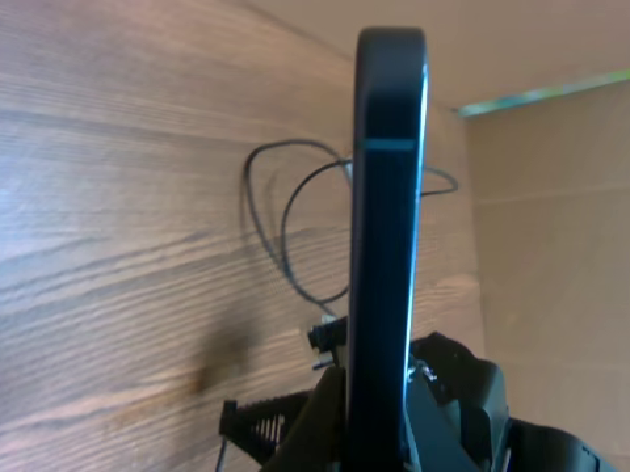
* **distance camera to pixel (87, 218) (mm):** 347
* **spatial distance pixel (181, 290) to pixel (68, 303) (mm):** 93
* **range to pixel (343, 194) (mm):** 602
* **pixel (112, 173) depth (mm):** 364
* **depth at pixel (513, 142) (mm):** 945
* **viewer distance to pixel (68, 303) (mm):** 331
